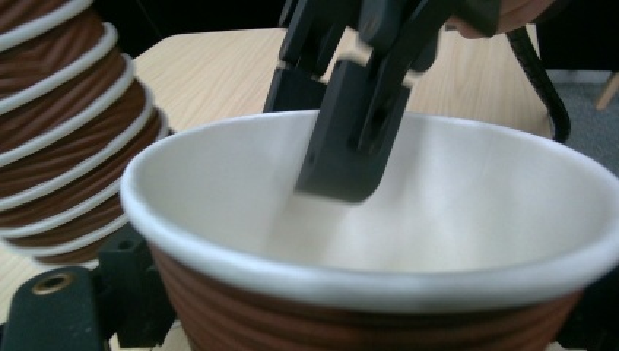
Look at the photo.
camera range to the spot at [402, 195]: 4.1 inches
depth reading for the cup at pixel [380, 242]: 4.3 inches
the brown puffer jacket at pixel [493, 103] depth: Not in view
